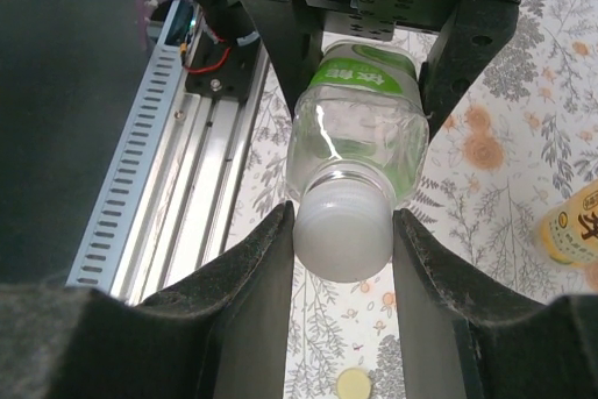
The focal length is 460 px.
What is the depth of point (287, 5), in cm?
16.9
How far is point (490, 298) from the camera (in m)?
0.077
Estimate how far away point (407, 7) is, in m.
0.187
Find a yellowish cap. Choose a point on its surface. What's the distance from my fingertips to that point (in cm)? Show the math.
Where the fingertips would meet: at (344, 217), depth ≈ 14.9 cm
Yellowish cap: at (354, 384), depth ≈ 39.9 cm
Ahead = object depth - fingertip depth = 39.9 - 14.9 = 25.0 cm
Right of the fingertips ≈ 0.5 cm
Down from the fingertips ≈ 17.9 cm
Straight-line distance = √(ahead² + right² + down²) = √(25.0² + 0.5² + 17.9²) = 30.8 cm
